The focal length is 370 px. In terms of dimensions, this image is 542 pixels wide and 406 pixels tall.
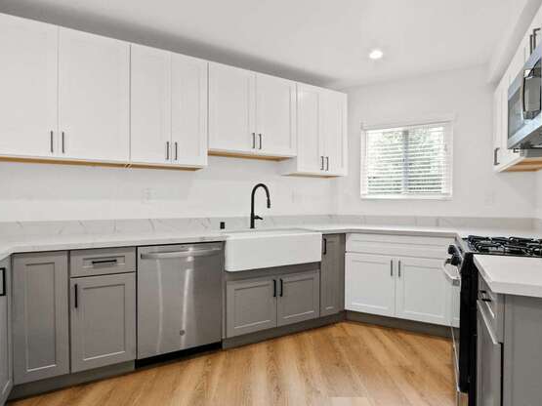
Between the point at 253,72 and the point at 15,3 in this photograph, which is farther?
the point at 253,72

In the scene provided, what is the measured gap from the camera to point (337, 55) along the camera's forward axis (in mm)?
3415

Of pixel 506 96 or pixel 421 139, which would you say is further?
pixel 421 139

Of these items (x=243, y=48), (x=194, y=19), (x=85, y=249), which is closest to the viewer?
(x=85, y=249)

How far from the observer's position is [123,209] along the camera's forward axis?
118 inches

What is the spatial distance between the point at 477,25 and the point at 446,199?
1657 millimetres

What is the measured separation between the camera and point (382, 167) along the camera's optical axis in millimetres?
4206

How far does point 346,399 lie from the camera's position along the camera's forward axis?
7.23 ft

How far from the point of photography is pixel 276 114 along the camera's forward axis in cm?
352

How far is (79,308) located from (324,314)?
2.10 m

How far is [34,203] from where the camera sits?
2651mm

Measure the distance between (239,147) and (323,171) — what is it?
1.03m

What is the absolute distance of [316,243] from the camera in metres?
3.31

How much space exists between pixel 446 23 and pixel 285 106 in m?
1.47

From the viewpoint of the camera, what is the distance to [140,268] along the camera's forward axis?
97.8 inches

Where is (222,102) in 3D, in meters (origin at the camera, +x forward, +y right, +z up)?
(3.18, -0.42, 0.86)

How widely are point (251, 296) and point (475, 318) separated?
64.8 inches

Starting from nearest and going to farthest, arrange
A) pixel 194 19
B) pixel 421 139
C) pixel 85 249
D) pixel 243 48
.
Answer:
pixel 85 249, pixel 194 19, pixel 243 48, pixel 421 139

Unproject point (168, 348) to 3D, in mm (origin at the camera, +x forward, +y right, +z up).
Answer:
(2599, -728, -1035)

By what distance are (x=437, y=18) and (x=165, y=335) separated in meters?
3.03

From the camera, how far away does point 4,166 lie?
2556mm

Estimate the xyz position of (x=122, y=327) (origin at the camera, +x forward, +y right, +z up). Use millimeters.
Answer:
(2424, -985, -825)
